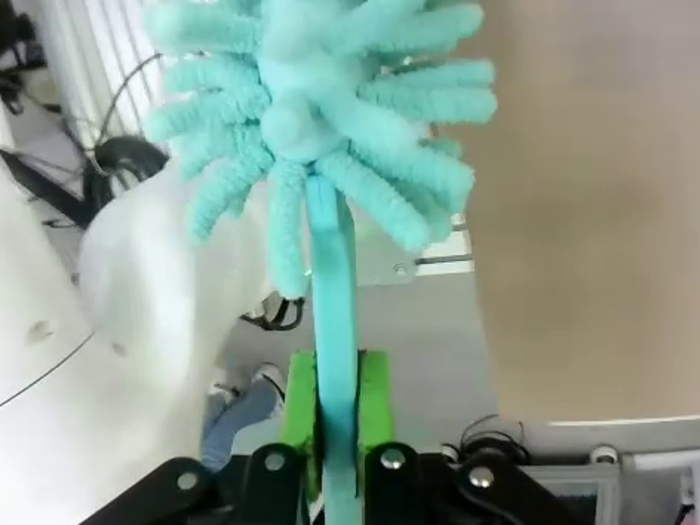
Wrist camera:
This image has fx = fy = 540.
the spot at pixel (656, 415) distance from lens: 12.8 inches
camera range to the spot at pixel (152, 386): 9.8 inches
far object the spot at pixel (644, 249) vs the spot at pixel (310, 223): the spot at pixel (644, 249)
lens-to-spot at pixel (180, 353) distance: 10.2 inches
